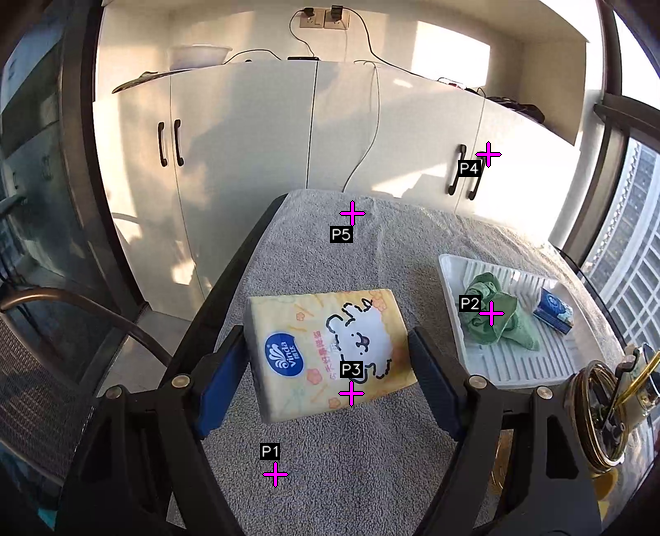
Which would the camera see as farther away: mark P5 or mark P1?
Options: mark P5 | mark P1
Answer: mark P5
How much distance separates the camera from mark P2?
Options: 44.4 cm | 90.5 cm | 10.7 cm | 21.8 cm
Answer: 21.8 cm
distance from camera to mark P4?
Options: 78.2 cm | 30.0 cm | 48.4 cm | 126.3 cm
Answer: 48.4 cm
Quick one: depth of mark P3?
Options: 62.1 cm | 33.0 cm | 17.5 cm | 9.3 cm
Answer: 9.3 cm
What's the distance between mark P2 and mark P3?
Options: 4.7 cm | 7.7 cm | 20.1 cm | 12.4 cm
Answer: 20.1 cm
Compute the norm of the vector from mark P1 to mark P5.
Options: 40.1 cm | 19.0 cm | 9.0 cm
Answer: 40.1 cm
